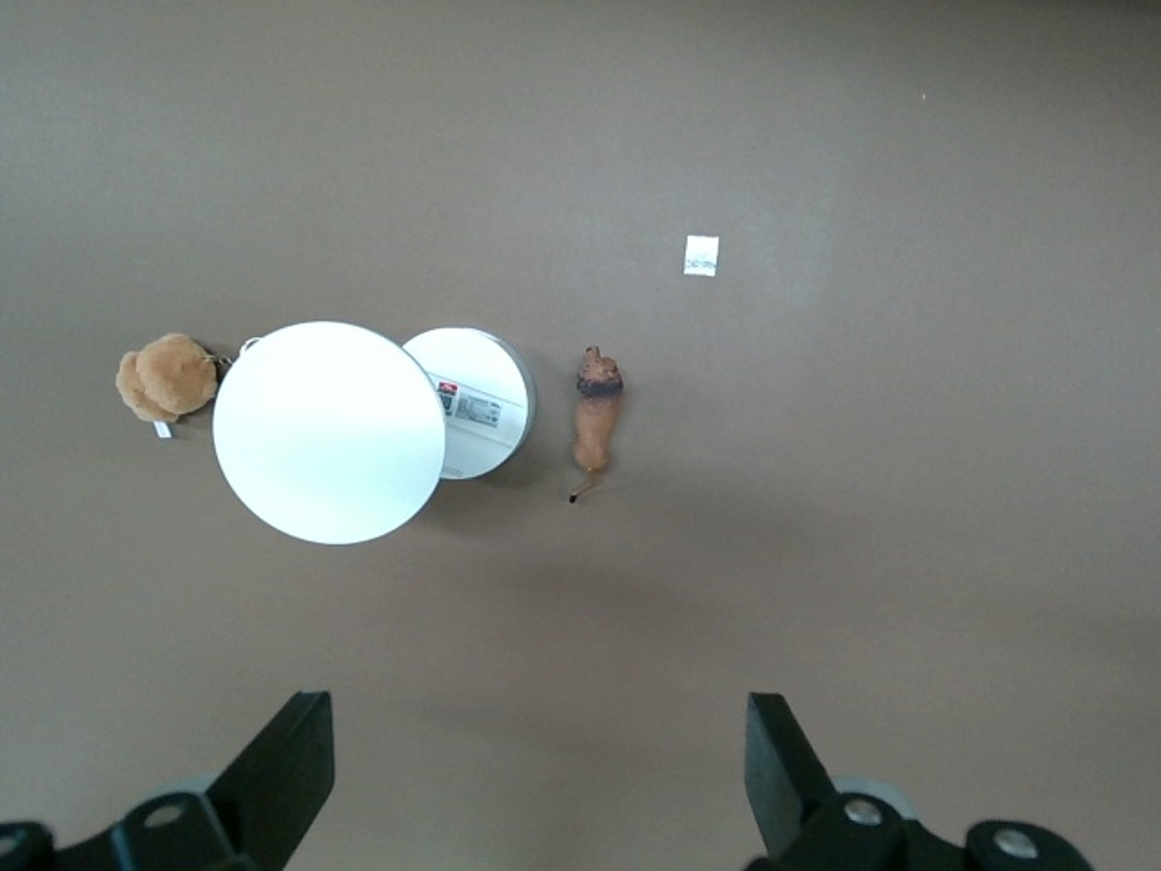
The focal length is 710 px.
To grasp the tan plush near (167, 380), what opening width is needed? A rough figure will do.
77 millimeters
